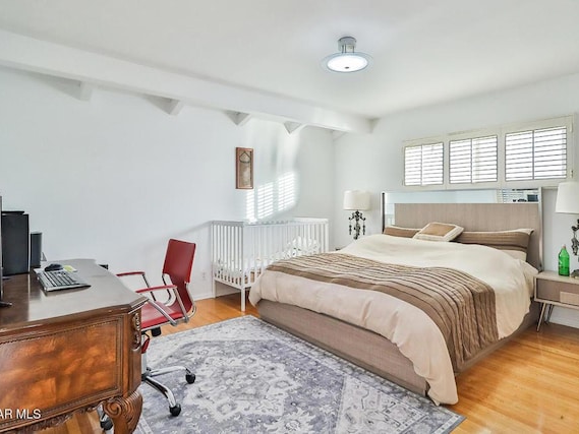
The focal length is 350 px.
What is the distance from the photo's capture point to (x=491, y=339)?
8.26 feet

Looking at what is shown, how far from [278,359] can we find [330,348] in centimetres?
42

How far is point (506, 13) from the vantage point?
2.30 meters

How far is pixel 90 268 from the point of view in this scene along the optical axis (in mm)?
2220

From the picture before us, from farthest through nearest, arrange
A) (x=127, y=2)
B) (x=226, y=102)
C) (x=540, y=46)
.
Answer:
(x=226, y=102) → (x=540, y=46) → (x=127, y=2)

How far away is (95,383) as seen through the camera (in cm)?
125

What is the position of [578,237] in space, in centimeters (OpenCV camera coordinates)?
(277, 20, 336)

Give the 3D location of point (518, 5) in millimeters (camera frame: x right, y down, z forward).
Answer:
(1442, -1332, 2210)

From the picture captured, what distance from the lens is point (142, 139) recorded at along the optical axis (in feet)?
13.0

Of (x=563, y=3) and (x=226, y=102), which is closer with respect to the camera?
(x=563, y=3)

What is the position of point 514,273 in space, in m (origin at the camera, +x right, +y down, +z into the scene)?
(1.98, 0.50, 3.08)

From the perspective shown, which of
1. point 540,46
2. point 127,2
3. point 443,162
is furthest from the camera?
point 443,162

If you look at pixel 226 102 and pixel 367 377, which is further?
pixel 226 102

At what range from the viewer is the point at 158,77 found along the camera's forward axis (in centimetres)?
324

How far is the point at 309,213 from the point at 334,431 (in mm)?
3937

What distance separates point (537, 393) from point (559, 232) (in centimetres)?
197

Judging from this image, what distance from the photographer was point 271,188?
5147 mm

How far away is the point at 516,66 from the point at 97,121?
13.4ft

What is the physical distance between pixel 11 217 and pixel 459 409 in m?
2.79

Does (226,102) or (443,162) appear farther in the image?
(443,162)

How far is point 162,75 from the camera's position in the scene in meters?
3.26

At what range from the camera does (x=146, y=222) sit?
4016mm

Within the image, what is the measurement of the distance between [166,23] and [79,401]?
91.4 inches
